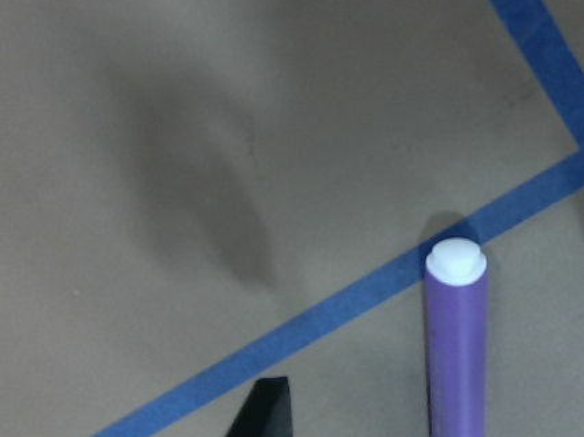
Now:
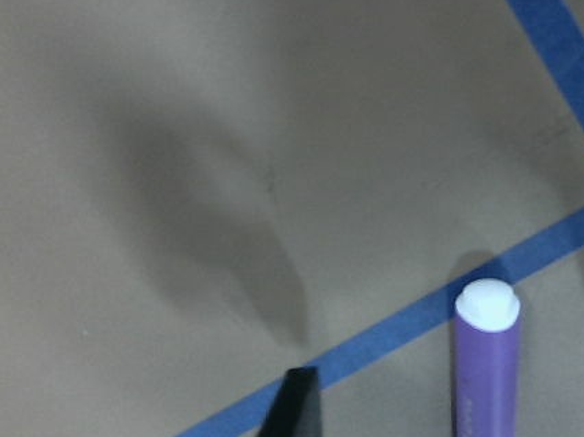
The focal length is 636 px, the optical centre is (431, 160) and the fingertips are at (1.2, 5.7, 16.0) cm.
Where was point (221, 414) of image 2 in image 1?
[208, 371]
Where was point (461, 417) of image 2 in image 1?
[434, 372]
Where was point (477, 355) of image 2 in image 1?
[448, 315]
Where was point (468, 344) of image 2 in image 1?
[438, 304]
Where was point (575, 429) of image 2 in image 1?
[546, 385]
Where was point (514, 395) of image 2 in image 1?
[484, 351]
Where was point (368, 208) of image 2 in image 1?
[343, 170]
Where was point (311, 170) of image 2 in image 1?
[290, 134]
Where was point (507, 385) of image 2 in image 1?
[477, 342]
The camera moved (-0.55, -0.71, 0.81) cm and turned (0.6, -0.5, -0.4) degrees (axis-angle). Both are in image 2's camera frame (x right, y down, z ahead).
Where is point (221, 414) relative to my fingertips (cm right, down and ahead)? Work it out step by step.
In image 1: (208, 371)
Lens distortion: small
Without the rotation = (208, 371) rotated by (-0.6, 0.5, 0.4) degrees = (212, 376)
Disparity in y = 376 - 414 = -38 px
Pixels from centre = 376 - 160 = 216 px
Depth = (focal length × move down - pixels from centre × move ahead) / disparity = (636 × (-0.71) - 216 × 0.81) / (-38) = (-451.56 - 174.96) / (-38) = -626.52 / (-38) = 16.5 cm
Right of the camera = (x - centre x) × depth / focal length = (221 - 431) × 16.5 / 636 = -5.4 cm
Down from the camera = (y - centre y) × depth / focal length = (414 - 160) × 16.5 / 636 = 6.6 cm
From the fingertips = (right, down, depth) - fingertips = (-5.4, 6.6, 16.5) - (1.2, 5.7, 16.0) = (-6.6, 0.9, 0.5) cm
Would closing now pinch that exact spot? no
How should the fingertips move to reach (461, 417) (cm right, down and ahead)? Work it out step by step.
In image 1: (434, 372)
Lens distortion: small
Without the rotation = (434, 372) rotated by (-0.6, 0.5, 0.4) degrees = (438, 379)
Disparity in y = 379 - 417 = -38 px
Pixels from centre = 379 - 160 = 219 px
Depth = (focal length × move down - pixels from centre × move ahead) / disparity = (636 × (-0.71) - 219 × 0.81) / (-38) = (-451.56 - 177.39) / (-38) = -628.95 / (-38) = 16.6 cm
Right of the camera = (x - centre x) × depth / focal length = (461 - 431) × 16.6 / 636 = 0.8 cm
Down from the camera = (y - centre y) × depth / focal length = (417 - 160) × 16.6 / 636 = 6.7 cm
From the fingertips = (right, down, depth) - fingertips = (0.8, 6.7, 16.6) - (1.2, 5.7, 16.0) = (-0.4, 1.0, 0.6) cm
Would closing now pinch that exact spot? maybe
